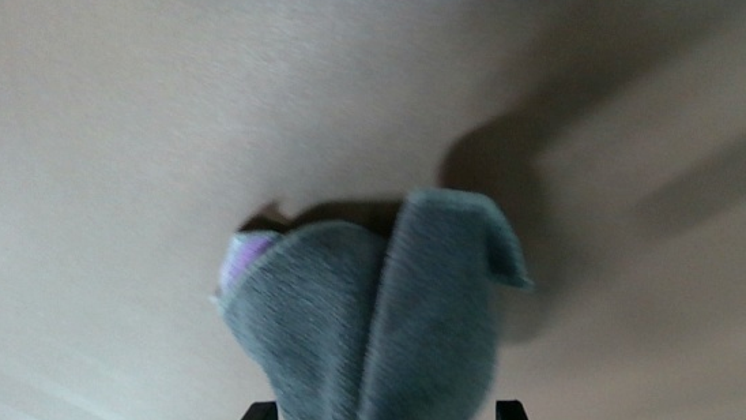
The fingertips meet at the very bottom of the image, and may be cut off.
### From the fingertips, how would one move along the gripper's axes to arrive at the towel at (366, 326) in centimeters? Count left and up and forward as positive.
(0.9, 2.2, 2.4)

